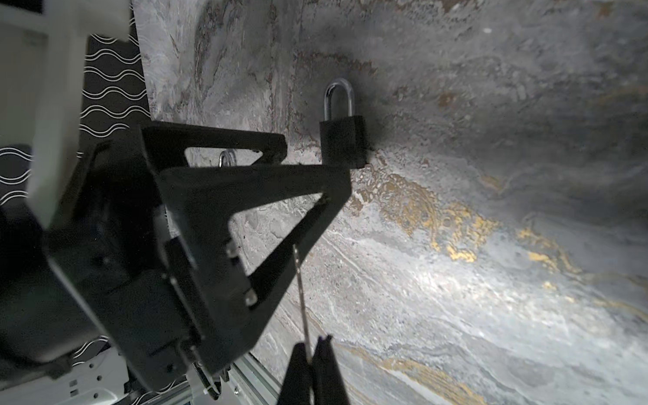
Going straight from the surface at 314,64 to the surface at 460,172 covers 0.118 metres.
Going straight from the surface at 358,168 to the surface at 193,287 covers 0.108 metres.
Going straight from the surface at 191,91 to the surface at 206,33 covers 0.097 metres.
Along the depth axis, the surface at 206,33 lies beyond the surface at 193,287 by 0.238 metres.
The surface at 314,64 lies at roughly 0.193 metres from the camera.
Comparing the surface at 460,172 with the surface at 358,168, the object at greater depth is the surface at 358,168.
